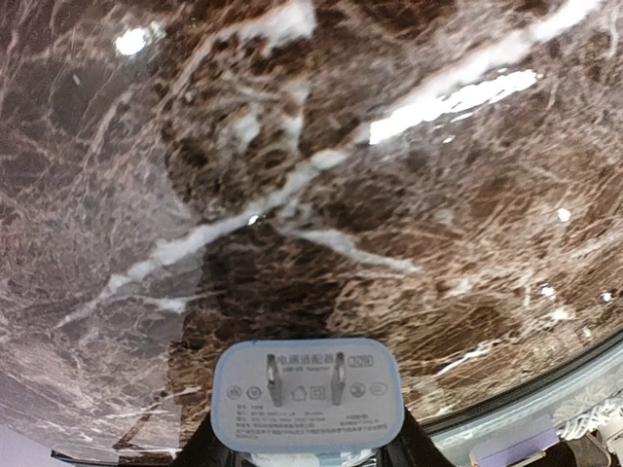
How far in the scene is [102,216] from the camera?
2.44 inches

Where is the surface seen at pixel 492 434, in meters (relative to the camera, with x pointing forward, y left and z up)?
(0.259, -0.192, -0.202)

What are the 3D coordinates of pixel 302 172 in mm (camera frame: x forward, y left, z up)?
(61, 0, 11)

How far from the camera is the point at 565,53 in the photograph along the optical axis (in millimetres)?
46

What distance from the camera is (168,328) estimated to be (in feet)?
0.291

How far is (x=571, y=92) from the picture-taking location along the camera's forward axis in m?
0.052

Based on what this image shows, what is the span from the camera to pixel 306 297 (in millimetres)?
84

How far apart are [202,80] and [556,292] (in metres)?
0.134

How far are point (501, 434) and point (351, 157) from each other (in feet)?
1.258

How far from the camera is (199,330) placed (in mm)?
90

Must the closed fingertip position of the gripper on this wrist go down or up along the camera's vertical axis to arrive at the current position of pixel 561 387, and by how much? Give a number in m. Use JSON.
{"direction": "down", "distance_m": 0.076}

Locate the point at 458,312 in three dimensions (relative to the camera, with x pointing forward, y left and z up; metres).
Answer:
(0.098, -0.050, -0.025)

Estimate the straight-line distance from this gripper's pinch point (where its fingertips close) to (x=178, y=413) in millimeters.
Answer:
80

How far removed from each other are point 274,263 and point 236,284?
11mm

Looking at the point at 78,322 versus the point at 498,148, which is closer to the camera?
the point at 498,148

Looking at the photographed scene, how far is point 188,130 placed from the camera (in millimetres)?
53

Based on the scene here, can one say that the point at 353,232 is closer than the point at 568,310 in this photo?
Yes

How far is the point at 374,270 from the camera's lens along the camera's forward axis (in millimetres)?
80

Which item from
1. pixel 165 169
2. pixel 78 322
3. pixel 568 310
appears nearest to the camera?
pixel 165 169

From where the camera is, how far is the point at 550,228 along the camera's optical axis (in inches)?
3.06

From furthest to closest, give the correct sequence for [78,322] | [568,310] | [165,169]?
[568,310] > [78,322] > [165,169]

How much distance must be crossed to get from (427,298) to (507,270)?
27 mm

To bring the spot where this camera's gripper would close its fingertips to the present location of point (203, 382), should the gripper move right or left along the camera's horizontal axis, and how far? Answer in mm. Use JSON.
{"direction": "left", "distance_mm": 40}

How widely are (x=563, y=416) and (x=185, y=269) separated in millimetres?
583

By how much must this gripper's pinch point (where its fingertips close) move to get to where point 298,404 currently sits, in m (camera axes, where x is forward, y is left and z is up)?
(-0.031, 0.003, 0.020)

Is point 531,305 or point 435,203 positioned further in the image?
point 531,305

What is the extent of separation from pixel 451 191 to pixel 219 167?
4.8 centimetres
